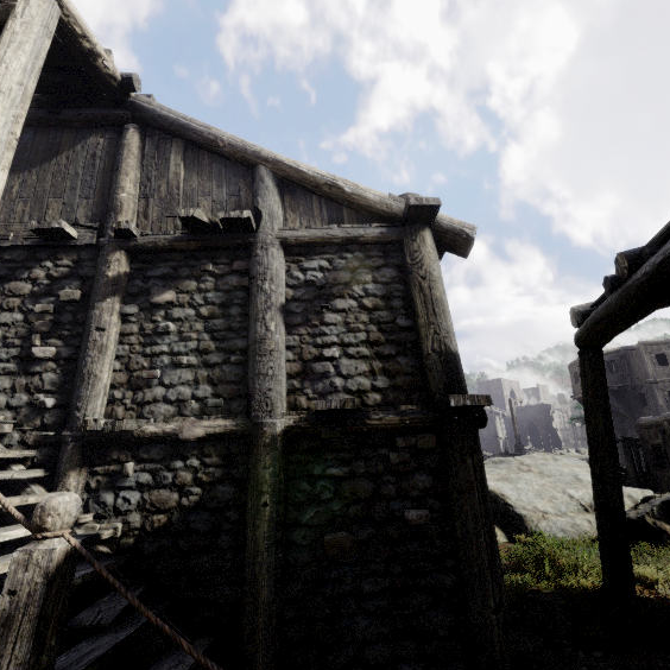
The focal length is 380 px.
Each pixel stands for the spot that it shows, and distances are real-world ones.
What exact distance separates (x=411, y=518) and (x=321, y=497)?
1104 mm

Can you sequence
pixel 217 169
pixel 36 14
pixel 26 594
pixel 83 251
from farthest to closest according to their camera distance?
pixel 217 169 > pixel 83 251 > pixel 36 14 > pixel 26 594

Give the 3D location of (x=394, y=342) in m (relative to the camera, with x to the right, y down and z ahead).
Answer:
(0.86, 0.10, 5.42)

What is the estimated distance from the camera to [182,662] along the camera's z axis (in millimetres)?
3705

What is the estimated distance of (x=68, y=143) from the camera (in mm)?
6683

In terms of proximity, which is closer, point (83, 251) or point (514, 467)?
point (83, 251)

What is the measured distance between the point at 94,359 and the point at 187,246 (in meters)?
2.07

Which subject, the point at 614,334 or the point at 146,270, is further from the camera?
the point at 614,334

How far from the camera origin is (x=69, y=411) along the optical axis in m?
5.14

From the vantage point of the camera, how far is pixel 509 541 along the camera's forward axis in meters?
10.8

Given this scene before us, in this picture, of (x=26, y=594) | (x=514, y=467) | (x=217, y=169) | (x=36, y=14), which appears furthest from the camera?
(x=514, y=467)

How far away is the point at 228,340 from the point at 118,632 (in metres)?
3.26

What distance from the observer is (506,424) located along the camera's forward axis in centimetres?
5737

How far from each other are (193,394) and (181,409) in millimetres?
230

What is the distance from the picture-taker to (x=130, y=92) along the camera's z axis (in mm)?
6575

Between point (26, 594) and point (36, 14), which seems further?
point (36, 14)

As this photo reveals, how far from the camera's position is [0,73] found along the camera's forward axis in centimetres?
419

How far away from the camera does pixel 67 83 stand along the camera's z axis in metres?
6.43

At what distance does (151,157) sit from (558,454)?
196 ft

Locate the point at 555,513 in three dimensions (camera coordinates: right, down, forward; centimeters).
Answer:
(640, 516, 1108)

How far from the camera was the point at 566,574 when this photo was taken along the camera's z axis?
725cm

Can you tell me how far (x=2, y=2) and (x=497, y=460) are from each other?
1615cm

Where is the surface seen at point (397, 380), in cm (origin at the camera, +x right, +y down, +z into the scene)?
(86, 62, 522)
